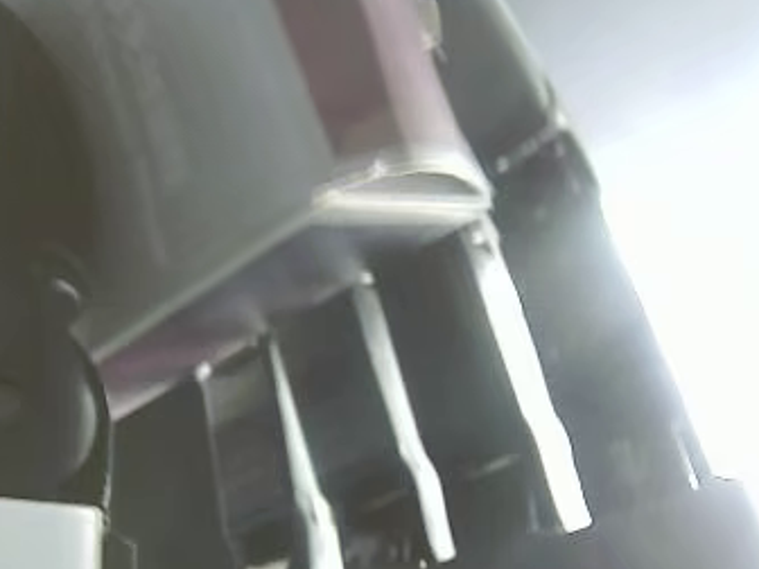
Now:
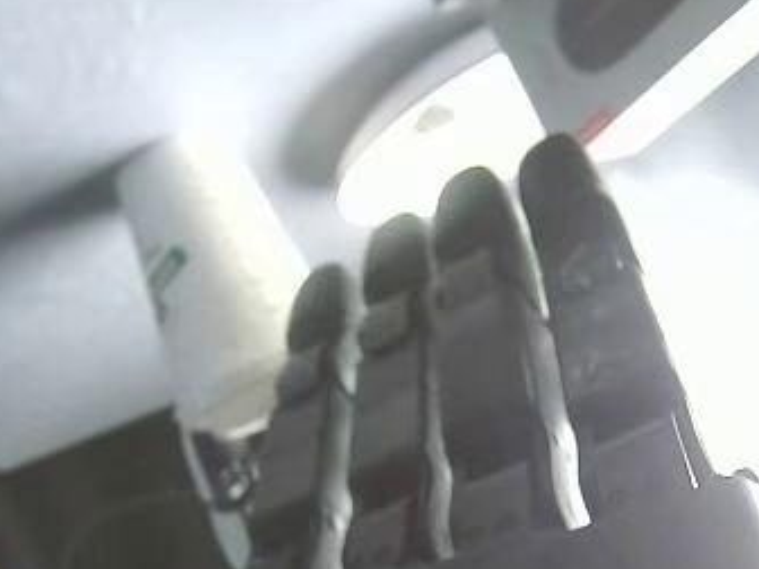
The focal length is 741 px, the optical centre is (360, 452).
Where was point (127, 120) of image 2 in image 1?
out of view
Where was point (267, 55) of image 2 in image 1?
out of view
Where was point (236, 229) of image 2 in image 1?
out of view
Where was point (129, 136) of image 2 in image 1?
out of view
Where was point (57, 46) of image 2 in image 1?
out of view
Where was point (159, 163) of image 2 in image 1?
out of view
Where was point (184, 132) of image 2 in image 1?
out of view
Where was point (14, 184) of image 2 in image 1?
out of view
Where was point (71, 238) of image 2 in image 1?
out of view
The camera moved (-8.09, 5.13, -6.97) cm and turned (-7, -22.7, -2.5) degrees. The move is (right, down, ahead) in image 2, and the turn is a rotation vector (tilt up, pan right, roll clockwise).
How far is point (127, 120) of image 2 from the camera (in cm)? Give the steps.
In image 1: out of view, so can't triangulate
Depth: about 30.8 cm
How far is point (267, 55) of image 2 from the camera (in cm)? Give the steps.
In image 1: out of view, so can't triangulate
Depth: about 30.3 cm
